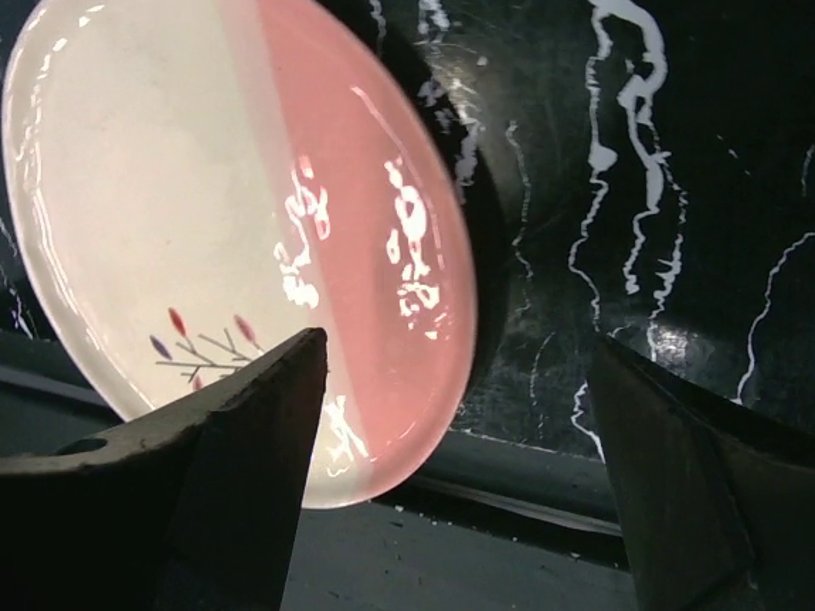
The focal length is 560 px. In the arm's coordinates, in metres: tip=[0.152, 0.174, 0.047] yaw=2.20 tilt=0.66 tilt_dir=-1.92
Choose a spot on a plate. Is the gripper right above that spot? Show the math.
Plate: at (228, 185)
Going straight down, the gripper lands at: (498, 302)
Gap right in the image ≈ -0.097 m
Gap up in the image ≈ 0.035 m
Image right, in the arm's axes = (cos(yaw), sin(yaw)) = (cos(2.20), sin(2.20)) = (-0.589, 0.808)
Image up, in the arm's axes = (-sin(yaw), cos(yaw)) = (-0.808, -0.589)
Move = gap right × image right + gap up × image up = -0.097 × (-0.589, 0.808) + 0.035 × (-0.808, -0.589) = (0.029, -0.099) m
Target = tip + move = (0.152, 0.174) + (0.029, -0.099) = (0.181, 0.075) m
Length of the move = √(0.029² + (-0.099)²) = 0.103 m
Lined up (within 0.02 m)? 0.103 ≥ 0.02, so no
